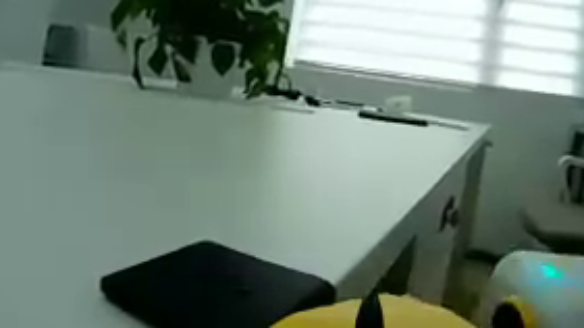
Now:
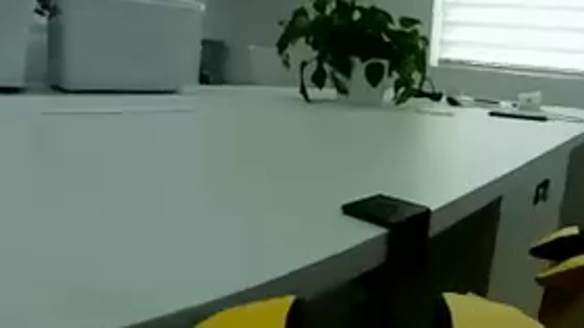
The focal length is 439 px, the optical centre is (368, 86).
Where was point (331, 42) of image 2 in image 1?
[175, 17]
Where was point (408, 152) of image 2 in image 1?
[264, 155]
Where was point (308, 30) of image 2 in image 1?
[151, 1]
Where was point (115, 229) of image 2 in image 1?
out of view
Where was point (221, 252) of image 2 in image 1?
out of view
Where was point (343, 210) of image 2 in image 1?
[111, 295]
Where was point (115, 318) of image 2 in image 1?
out of view
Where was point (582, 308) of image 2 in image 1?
out of view
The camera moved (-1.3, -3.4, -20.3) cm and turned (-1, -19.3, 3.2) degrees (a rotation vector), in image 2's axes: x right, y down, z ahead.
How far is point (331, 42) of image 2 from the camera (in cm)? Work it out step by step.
Same point in image 1: (175, 17)
Lens distortion: too large to triangulate
Depth by eye ~ 115.3 cm
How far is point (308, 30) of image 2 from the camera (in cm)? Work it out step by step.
Same point in image 1: (151, 1)
Lens distortion: too large to triangulate
Depth by eye ~ 118.0 cm
